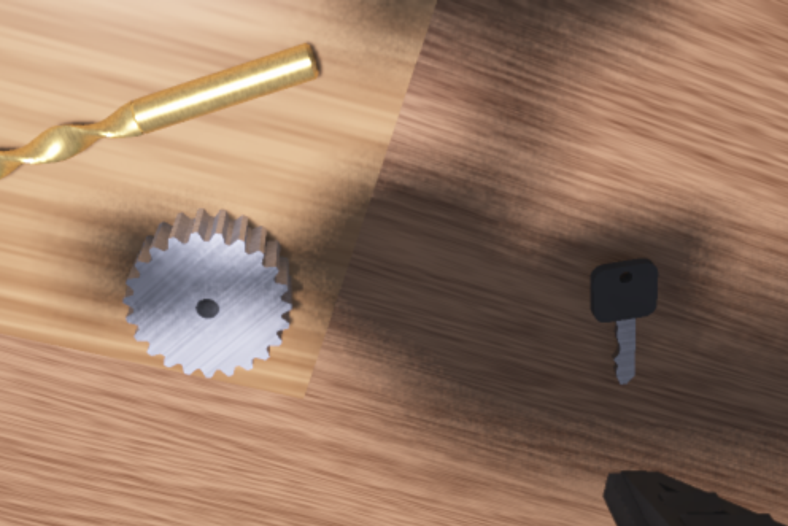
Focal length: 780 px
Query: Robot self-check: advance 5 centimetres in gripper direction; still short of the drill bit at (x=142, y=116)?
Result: yes
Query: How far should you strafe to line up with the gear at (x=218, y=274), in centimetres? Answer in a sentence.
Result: Laterally, the gear at (x=218, y=274) lies away from the gripper tips by 1.6 centimetres to the left.
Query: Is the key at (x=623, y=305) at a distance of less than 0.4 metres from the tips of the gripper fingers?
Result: yes
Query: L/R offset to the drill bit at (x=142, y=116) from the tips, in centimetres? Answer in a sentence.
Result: Taken left-right from the claw, the drill bit at (x=142, y=116) is located 3.4 centimetres to the left.
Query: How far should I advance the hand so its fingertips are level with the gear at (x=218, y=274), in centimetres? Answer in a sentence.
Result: The approach depth from the fingertips to the gear at (x=218, y=274) is about 11.4 centimetres.
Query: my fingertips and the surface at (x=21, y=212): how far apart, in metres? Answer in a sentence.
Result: The distance separating the surface at (x=21, y=212) from the fingertips is 0.152 metres.
